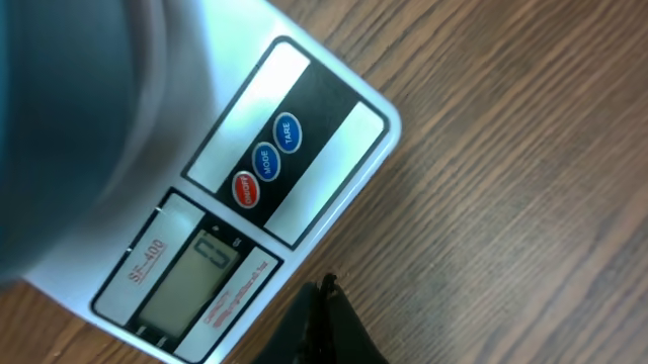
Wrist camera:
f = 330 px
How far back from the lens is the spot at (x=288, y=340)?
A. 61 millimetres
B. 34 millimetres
A
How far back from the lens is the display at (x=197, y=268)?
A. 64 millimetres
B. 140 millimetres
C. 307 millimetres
B
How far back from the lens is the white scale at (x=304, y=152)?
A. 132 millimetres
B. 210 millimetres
A
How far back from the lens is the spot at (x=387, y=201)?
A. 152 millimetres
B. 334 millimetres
A
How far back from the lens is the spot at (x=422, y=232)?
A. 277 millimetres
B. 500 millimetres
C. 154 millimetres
C
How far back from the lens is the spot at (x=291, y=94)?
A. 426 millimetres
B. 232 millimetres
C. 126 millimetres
C
